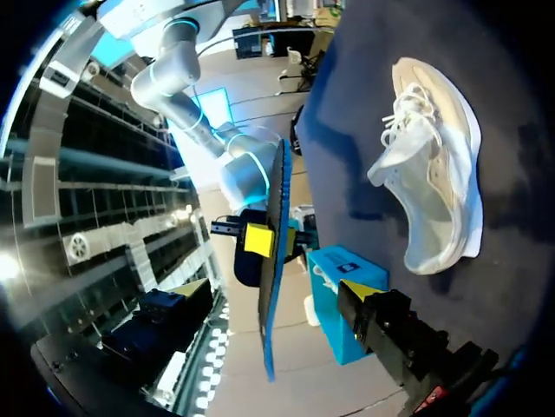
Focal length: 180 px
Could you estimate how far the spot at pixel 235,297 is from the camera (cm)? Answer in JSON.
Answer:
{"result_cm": 255.1}
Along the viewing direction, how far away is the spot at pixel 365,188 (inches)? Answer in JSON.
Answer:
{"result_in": 17.5}
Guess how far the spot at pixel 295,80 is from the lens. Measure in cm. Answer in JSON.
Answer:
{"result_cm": 169.3}
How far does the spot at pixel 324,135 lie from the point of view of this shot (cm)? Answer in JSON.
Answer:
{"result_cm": 63.1}
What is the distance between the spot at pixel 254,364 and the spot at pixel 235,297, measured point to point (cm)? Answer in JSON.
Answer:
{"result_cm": 115.7}
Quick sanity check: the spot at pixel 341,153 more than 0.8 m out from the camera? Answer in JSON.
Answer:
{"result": false}
